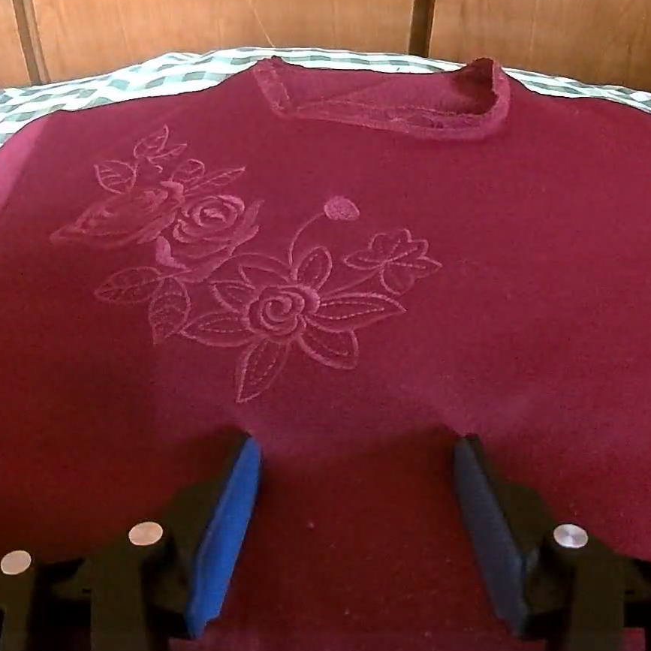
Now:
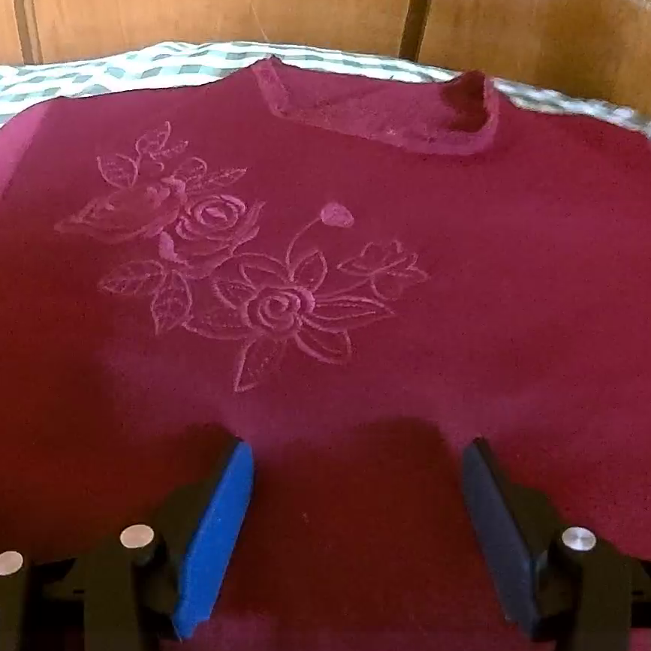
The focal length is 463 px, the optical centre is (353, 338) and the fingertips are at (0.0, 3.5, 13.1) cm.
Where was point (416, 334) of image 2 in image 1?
[426, 329]
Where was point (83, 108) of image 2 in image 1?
[83, 119]
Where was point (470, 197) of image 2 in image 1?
[482, 182]
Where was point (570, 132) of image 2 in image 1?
[584, 115]
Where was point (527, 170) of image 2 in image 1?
[540, 153]
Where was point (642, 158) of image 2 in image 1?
out of view
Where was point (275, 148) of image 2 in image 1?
[275, 144]
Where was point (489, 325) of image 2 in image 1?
[509, 316]
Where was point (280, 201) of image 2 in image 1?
[281, 198]
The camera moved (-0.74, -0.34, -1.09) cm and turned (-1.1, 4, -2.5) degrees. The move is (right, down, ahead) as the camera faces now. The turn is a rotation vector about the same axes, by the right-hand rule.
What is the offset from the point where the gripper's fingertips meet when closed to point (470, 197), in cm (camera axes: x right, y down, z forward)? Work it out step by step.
Same point in image 1: (482, 182)
Lens distortion: too large to triangulate
Estimated depth ≈ 18.7 cm
Right of the camera ≈ 5.0 cm
Down from the camera ≈ -6.0 cm
From the fingertips = (right, down, depth) - fingertips = (5.0, -6.0, 18.7) - (0.0, 3.5, 13.1) = (5.0, -9.5, 5.6) cm
Would the fingertips close on that exact spot? no
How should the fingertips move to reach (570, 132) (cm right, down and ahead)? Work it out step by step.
Same point in image 1: (584, 115)
Lens distortion: too large to triangulate
Estimated depth ≈ 23.9 cm
Right of the camera ≈ 13.2 cm
Down from the camera ≈ -12.5 cm
From the fingertips = (right, down, depth) - fingertips = (13.2, -12.5, 23.9) - (0.0, 3.5, 13.1) = (13.2, -16.0, 10.8) cm
Would the fingertips close on that exact spot? no
